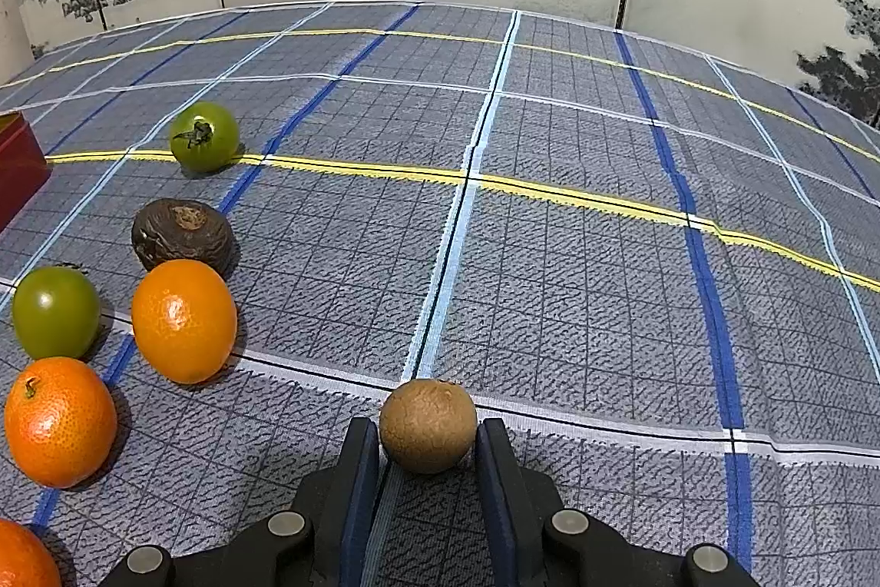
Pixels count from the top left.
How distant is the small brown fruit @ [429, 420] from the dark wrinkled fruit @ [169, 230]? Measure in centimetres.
11.3

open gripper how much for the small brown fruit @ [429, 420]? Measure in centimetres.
2.4

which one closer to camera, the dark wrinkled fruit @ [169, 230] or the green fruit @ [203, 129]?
dark wrinkled fruit

